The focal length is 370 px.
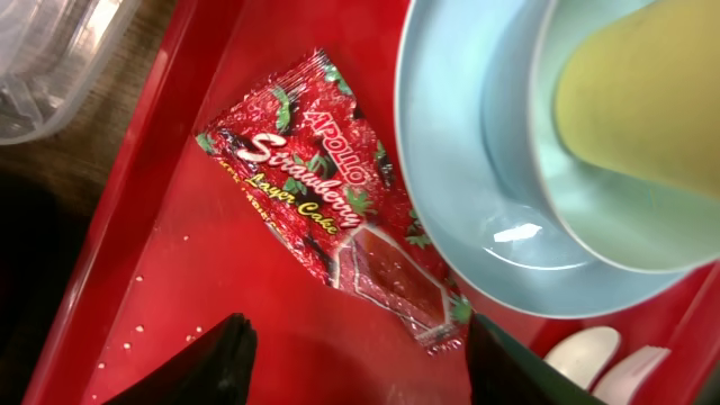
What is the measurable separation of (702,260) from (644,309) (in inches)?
3.39

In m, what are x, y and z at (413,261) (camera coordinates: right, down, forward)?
(0.021, 0.024, 0.150)

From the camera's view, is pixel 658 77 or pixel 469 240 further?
pixel 469 240

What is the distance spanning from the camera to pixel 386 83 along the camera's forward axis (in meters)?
0.144

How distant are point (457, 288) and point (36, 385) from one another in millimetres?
159

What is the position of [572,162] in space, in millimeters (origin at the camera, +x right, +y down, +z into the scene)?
(93, -18, 160)

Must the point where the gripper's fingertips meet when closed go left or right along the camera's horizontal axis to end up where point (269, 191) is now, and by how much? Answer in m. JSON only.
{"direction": "left", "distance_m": 0.033}

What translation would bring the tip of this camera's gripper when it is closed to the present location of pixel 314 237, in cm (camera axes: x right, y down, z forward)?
(-1.7, -2.0, 4.9)

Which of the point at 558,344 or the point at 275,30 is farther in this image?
the point at 558,344

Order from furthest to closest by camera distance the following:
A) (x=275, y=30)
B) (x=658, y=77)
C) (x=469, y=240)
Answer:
(x=469, y=240) → (x=275, y=30) → (x=658, y=77)

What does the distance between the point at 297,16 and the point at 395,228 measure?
8.8 cm

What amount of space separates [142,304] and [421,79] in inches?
5.47

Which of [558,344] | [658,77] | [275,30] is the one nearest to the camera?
[658,77]

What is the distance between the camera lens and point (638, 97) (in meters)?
0.115

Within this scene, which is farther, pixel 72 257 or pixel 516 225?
pixel 516 225

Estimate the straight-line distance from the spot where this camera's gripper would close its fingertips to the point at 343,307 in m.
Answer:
0.065

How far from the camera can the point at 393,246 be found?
0.149 m

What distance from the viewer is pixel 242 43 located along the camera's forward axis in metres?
0.131

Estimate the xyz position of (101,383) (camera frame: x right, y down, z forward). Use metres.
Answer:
(-0.103, 0.072, 0.144)

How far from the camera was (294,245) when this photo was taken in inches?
5.70

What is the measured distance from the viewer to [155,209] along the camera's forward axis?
134mm

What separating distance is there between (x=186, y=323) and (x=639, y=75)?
0.606 ft

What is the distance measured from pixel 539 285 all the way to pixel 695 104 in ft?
0.305

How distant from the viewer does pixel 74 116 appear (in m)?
0.124

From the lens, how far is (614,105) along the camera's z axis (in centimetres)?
12.5

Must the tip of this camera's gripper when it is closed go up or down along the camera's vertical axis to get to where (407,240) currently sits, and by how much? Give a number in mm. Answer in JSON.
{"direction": "up", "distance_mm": 19}

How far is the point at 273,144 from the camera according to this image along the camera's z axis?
13.3 cm
